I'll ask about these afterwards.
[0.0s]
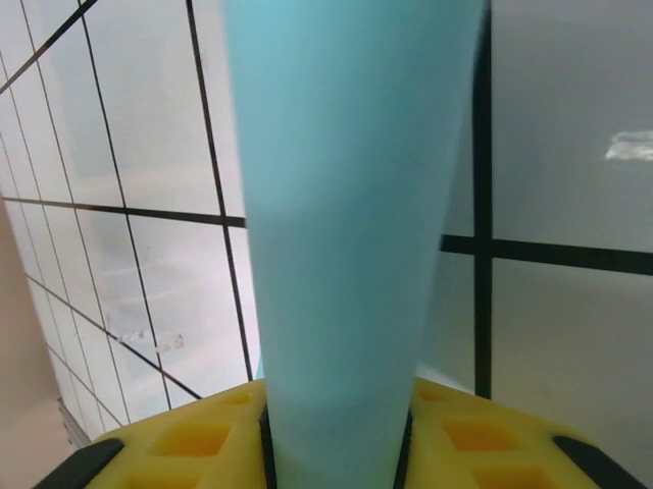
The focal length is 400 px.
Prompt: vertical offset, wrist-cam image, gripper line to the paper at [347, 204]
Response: Up: 5.6 cm

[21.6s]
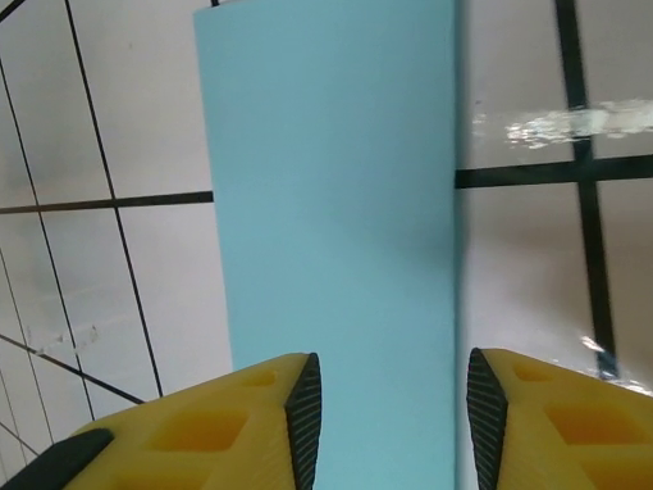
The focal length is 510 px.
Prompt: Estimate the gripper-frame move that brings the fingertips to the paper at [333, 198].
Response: Left: 1.6 cm, up: 1.1 cm and forward: 5.1 cm

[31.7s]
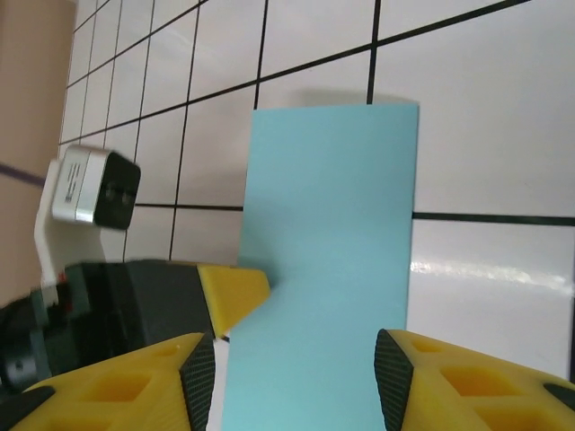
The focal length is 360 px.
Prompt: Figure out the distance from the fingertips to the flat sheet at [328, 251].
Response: 10.4 cm

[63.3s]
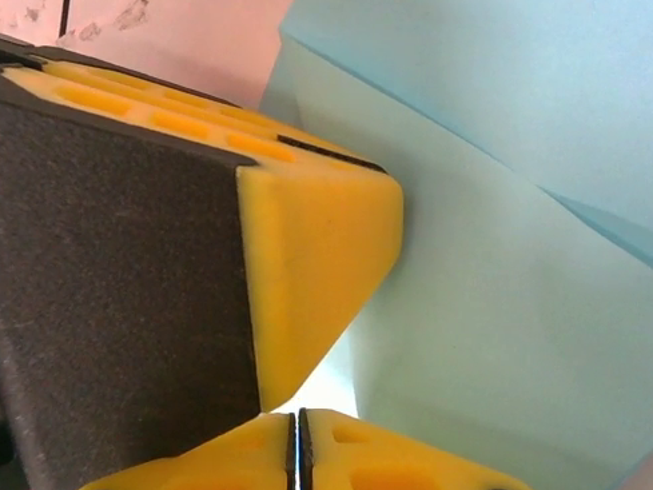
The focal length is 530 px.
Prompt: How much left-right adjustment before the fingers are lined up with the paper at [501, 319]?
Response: Right: 3.5 cm

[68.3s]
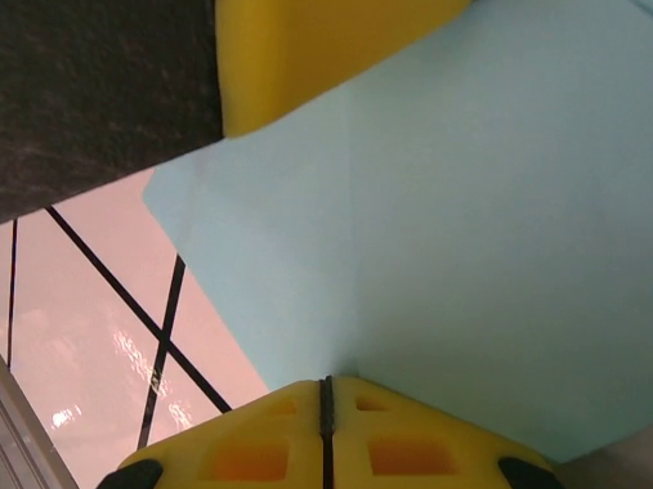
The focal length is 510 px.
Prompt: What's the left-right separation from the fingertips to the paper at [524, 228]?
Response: Right: 2.6 cm

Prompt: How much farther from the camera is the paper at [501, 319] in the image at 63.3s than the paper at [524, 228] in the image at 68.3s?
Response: 2.2 cm

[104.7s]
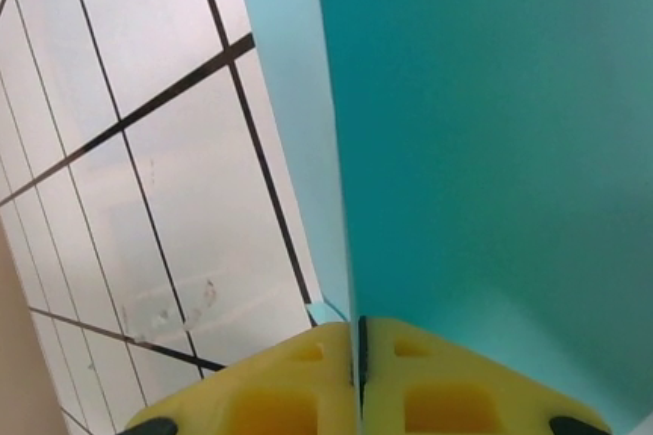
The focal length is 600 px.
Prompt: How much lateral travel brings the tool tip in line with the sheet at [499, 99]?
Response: Right: 2.2 cm

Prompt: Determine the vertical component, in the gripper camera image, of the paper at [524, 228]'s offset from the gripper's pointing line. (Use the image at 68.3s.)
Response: Up: 4.1 cm

